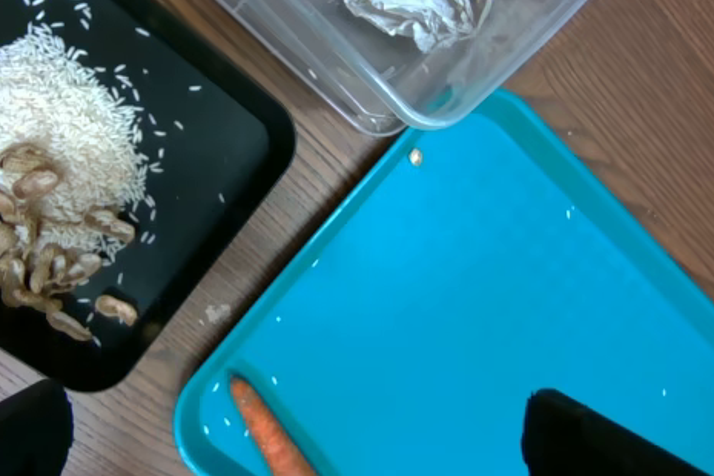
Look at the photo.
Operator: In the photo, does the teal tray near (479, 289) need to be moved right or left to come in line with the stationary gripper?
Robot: Left
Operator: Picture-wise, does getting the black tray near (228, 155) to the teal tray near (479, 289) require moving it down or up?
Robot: Down
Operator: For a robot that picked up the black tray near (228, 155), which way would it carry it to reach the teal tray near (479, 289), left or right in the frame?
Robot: Right
